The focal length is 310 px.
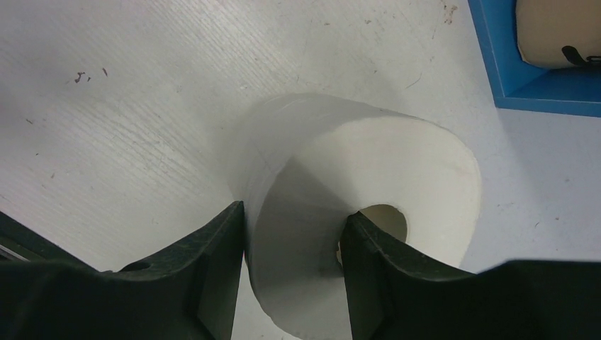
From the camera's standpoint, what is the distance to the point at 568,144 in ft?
1.06

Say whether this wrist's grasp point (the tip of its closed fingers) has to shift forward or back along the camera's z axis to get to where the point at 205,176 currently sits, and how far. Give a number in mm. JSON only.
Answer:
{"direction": "forward", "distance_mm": 91}

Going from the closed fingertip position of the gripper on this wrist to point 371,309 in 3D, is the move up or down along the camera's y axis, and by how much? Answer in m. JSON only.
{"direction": "down", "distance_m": 0.020}

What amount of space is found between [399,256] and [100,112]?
8.62 inches

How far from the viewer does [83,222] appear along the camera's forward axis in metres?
0.23

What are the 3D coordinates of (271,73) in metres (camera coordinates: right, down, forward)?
(-0.020, -0.073, 0.232)

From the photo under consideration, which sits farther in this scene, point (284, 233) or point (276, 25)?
point (276, 25)

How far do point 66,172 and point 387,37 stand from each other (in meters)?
0.26

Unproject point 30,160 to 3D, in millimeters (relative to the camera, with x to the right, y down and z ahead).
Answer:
(-184, -6, 209)

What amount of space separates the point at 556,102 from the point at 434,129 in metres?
0.18

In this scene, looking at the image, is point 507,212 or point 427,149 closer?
point 427,149

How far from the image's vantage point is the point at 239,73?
22.7cm

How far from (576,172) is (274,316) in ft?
1.25

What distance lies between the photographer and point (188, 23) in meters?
0.21

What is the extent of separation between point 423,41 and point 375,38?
4.4 centimetres

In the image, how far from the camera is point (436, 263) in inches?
2.95

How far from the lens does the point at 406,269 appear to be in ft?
0.23

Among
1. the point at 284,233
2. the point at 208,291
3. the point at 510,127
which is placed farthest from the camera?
the point at 510,127

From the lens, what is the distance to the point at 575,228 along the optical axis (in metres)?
0.36

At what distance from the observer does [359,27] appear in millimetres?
239

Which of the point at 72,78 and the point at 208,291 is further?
the point at 72,78

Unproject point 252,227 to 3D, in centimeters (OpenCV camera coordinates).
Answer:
(-1.8, 2.2, 11.8)

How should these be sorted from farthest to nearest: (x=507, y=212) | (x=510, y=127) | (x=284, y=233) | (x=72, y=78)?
(x=507, y=212) > (x=510, y=127) > (x=72, y=78) > (x=284, y=233)

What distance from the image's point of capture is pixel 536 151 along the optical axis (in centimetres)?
31.4

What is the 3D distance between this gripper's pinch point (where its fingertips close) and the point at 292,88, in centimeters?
12.1

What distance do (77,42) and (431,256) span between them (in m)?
0.25

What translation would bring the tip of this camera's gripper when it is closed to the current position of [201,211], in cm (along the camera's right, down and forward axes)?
(-7.5, 1.5, 9.8)
